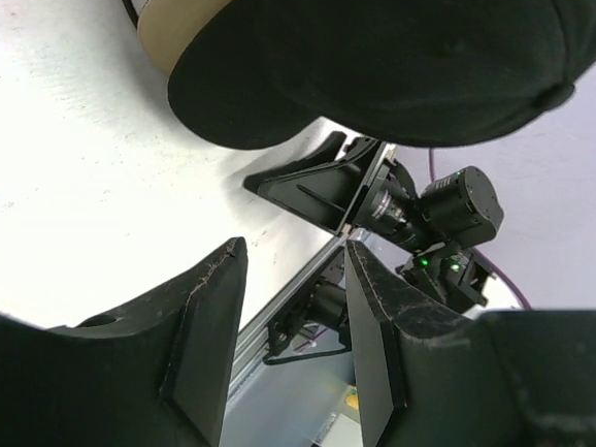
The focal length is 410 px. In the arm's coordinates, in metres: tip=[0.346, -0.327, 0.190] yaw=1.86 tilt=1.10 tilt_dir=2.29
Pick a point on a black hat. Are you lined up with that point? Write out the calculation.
Black hat: at (433, 49)
Where the gripper would land, going straight down: (41, 162)
Gap right in the image ≈ 0.051 m
Gap up in the image ≈ 0.065 m
Image right, in the arm's axes = (cos(yaw), sin(yaw)) = (cos(1.86), sin(1.86)) = (-0.285, 0.958)
Image up, in the arm's axes = (-sin(yaw), cos(yaw)) = (-0.958, -0.285)
Move = gap right × image right + gap up × image up = 0.051 × (-0.285, 0.958) + 0.065 × (-0.958, -0.285) = (-0.077, 0.030) m
New position = tip + move = (0.346, -0.327) + (-0.077, 0.030) = (0.269, -0.297) m
Distance to move = √((-0.077)² + 0.030²) = 0.083 m
Lined up (within 0.02 m)? 0.083 ≥ 0.02, so no
